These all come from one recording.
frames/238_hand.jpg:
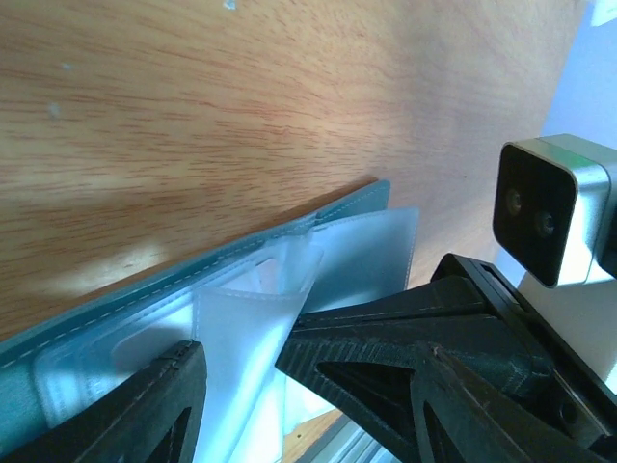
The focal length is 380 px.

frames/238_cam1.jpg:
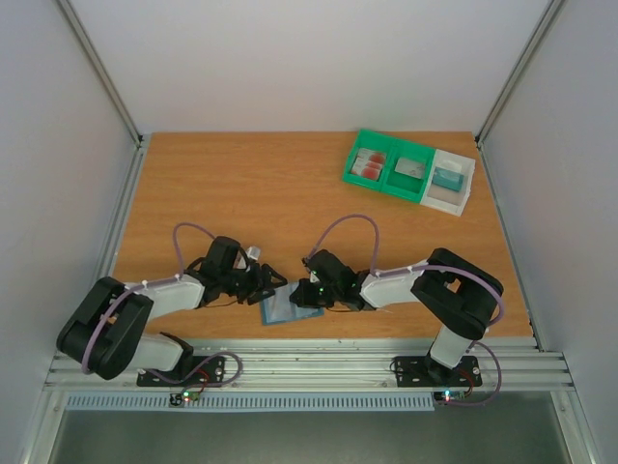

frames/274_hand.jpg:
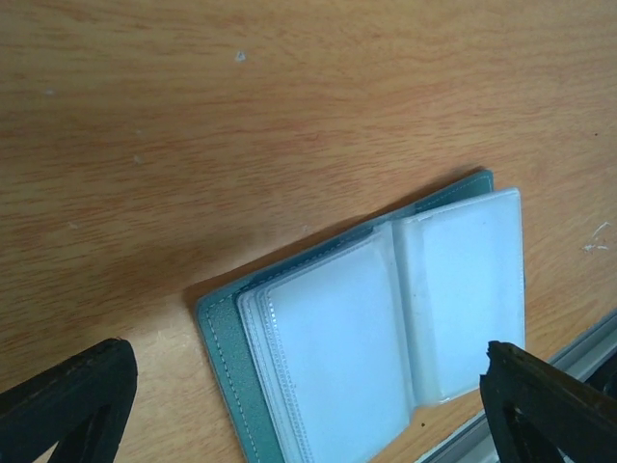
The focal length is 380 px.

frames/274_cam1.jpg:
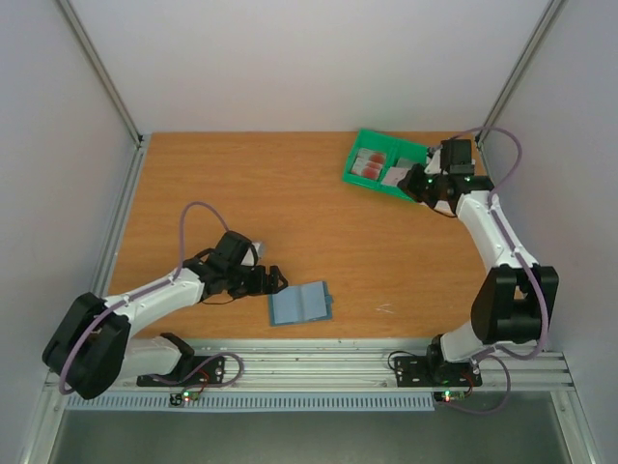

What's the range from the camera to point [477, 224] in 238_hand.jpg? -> 41.1 centimetres
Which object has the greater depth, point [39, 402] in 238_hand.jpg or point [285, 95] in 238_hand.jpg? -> point [285, 95] in 238_hand.jpg
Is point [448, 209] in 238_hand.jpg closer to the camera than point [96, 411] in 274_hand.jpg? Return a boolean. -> false
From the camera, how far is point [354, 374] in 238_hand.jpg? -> 14.0 centimetres
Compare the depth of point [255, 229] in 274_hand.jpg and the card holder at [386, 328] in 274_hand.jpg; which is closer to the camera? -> point [255, 229] in 274_hand.jpg
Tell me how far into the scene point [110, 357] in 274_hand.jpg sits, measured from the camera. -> 8.4 centimetres
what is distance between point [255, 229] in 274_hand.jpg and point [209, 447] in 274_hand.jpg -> 7.8 centimetres
